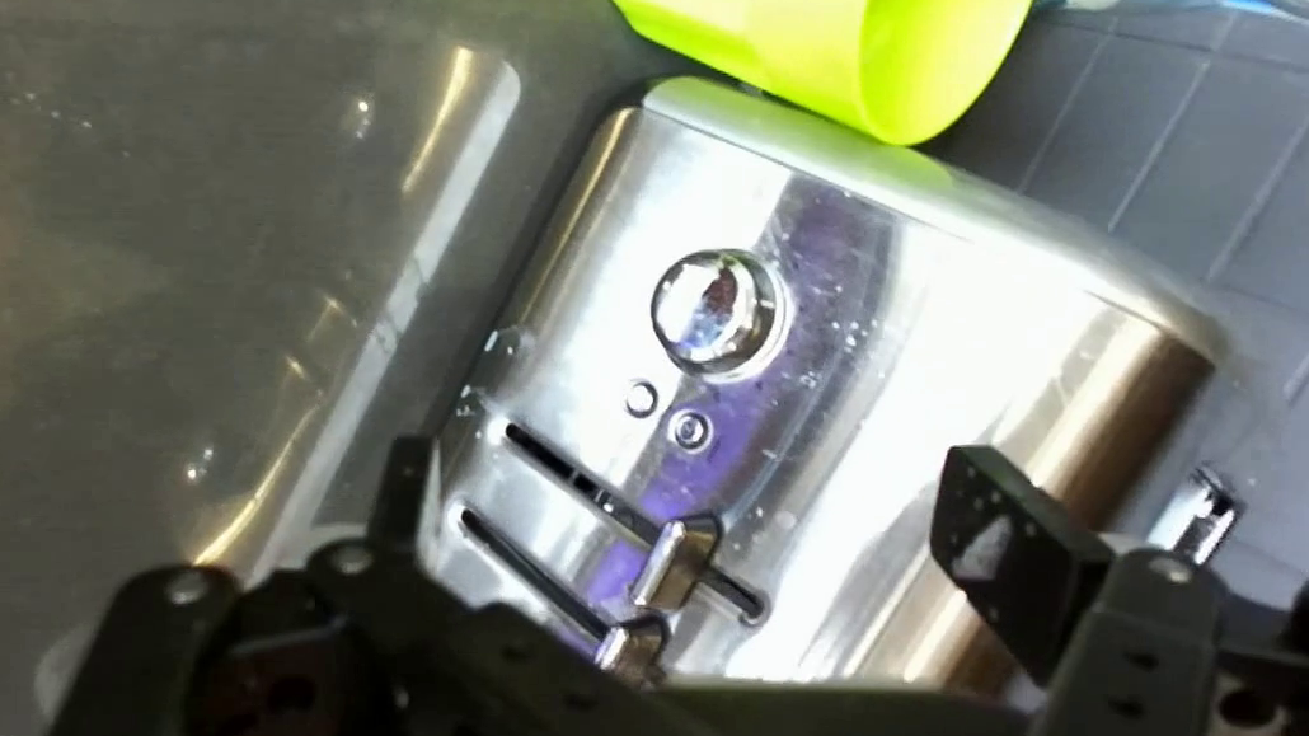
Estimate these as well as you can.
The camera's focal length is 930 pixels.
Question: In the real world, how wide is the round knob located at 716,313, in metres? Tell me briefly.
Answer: The physical width of the round knob located at 716,313 comes out to 0.035 metres.

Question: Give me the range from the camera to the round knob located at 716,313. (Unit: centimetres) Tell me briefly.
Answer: In camera coordinates, the round knob located at 716,313 has a depth of 26.1 centimetres.

